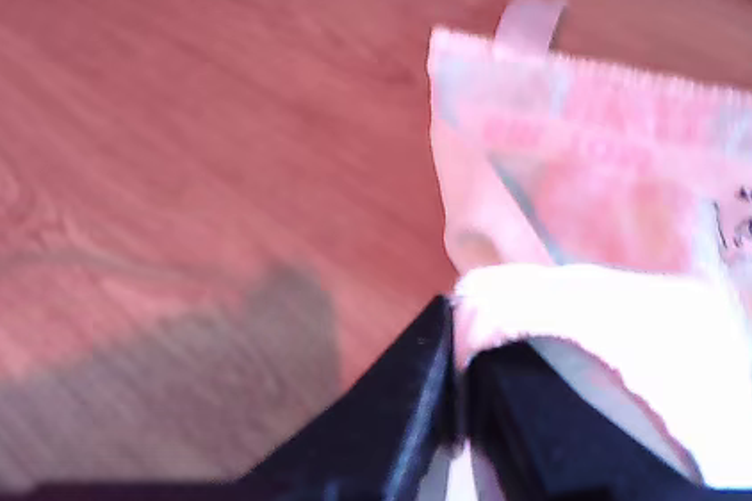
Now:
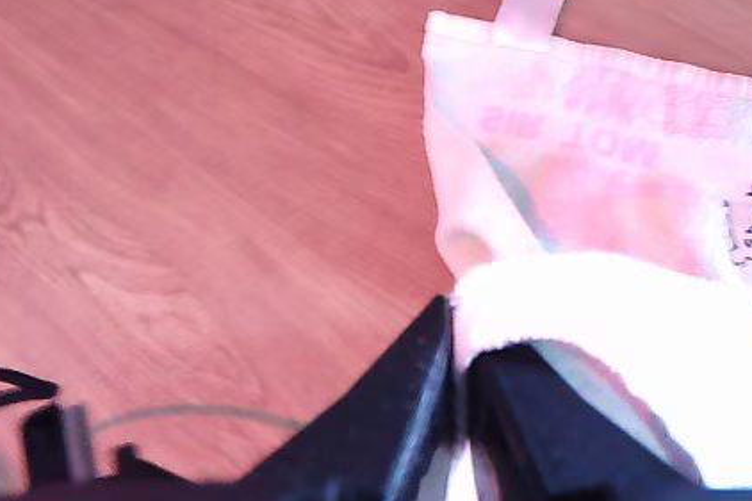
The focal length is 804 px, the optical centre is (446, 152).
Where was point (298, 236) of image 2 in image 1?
[310, 241]
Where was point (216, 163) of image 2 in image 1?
[230, 173]
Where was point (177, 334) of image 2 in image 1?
[195, 335]
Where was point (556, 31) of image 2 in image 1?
[553, 46]
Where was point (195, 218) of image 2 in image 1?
[210, 225]
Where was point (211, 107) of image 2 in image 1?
[224, 121]
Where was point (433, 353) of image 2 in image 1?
on the gripper
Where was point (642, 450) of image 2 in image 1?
on the gripper
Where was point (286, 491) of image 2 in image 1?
on the gripper
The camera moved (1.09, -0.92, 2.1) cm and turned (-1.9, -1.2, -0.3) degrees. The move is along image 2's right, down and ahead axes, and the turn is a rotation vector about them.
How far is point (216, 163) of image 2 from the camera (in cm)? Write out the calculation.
In image 1: (230, 173)
Lens distortion: small
Corrected for the turn = (230, 173) rotated by (1.9, 1.2, 0.3) degrees = (248, 145)
Shift in x = 248 - 216 = 32 px
Pixels from centre = 248 - 446 = -198 px
Depth = (focal length * move right - pixels from centre * move ahead) / shift = (804 * 1.09 - (-198) * 2.1) / 32 = (876.36 - (-415.8)) / 32 = 1292.16 / 32 = 40.4 cm
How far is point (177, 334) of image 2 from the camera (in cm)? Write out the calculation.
In image 1: (195, 335)
Lens distortion: small
Corrected for the turn = (195, 335) rotated by (1.9, 1.2, 0.3) degrees = (214, 305)
Shift in x = 214 - 177 = 37 px
Pixels from centre = 214 - 446 = -232 px
Depth = (focal length * move right - pixels from centre * move ahead) / shift = (804 * 1.09 - (-232) * 2.1) / 37 = (876.36 - (-487.2)) / 37 = 1363.56 / 37 = 36.9 cm
